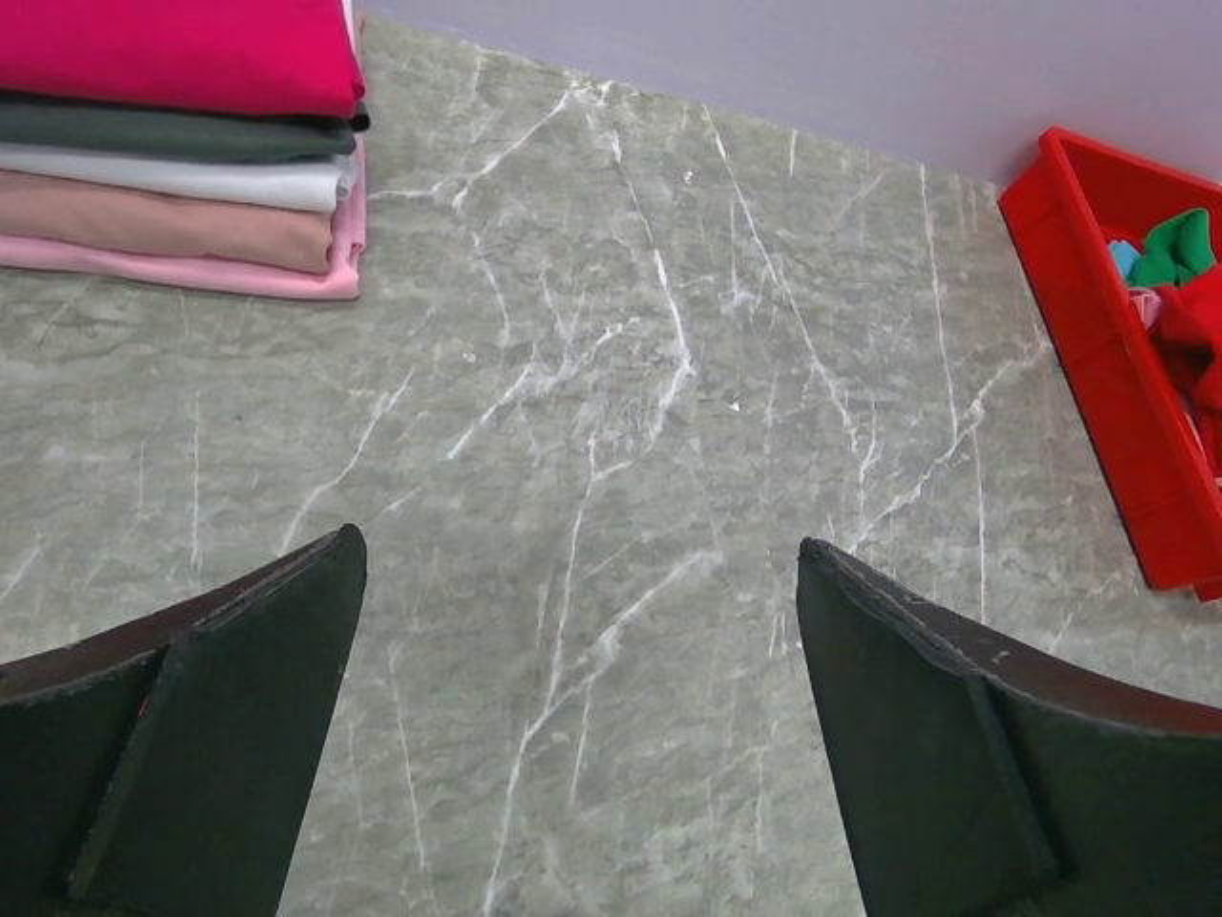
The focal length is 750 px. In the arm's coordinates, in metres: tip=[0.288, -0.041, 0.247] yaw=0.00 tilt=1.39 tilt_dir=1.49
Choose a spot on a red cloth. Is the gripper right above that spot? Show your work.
Red cloth: at (201, 56)
Spot straight below the gripper: (404, 726)
Gap right in the picture ≈ -0.136 m
Gap up in the picture ≈ 0.240 m
Picture right, in the arm's axes = (cos(yaw), sin(yaw)) = (cos(0.00), sin(0.00)) = (1.000, 0.000)
Picture up, in the arm's axes = (-sin(yaw), cos(yaw)) = (0.000, 1.000)
Move = gap right * picture right + gap up * picture up = -0.136 * (1.000, 0.000) + 0.240 * (0.000, 1.000) = (-0.136, 0.240) m
Goal = tip + move = (0.288, -0.041) + (-0.136, 0.240) = (0.152, 0.199) m
Distance to move = sqrt((-0.136)^2 + 0.240^2) = 0.276 m
Lined up (within 0.02 m)? 0.276 >= 0.02, so no
